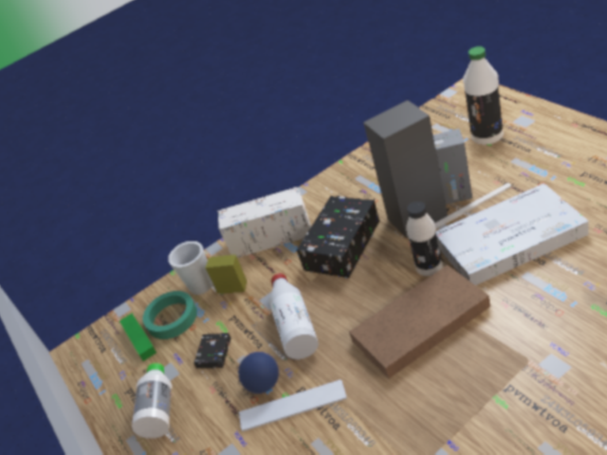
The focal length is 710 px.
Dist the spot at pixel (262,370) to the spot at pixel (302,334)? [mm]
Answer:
88
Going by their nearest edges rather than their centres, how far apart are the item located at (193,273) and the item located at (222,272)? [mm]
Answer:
8
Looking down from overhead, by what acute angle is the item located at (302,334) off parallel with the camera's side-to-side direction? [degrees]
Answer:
75
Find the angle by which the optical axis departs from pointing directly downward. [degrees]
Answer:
51
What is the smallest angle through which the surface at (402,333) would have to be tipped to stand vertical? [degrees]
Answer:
90
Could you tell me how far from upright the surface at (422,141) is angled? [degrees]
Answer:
0
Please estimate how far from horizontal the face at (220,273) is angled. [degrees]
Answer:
89
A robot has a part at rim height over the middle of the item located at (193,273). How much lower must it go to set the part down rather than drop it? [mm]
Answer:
85
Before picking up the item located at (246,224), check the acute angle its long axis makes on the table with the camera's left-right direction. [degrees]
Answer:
8
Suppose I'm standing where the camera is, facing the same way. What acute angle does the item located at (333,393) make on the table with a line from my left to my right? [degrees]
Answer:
11
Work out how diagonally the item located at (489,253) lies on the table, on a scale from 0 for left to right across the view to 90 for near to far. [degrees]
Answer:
19
